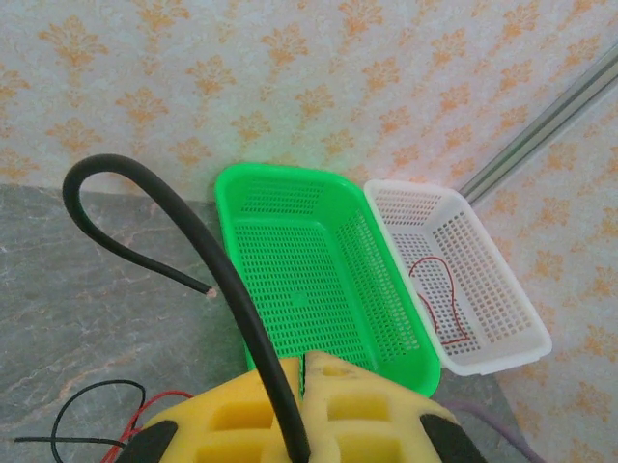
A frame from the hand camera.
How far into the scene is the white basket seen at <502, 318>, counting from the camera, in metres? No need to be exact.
0.68 metres.
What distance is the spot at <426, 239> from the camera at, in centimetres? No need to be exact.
81 centimetres.
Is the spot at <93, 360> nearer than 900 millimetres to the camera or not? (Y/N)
Y.
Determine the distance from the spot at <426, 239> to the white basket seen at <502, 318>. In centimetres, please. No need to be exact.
21 centimetres.
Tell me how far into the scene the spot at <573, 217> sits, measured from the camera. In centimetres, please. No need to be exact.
63 centimetres.
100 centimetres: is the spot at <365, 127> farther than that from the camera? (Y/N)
N.
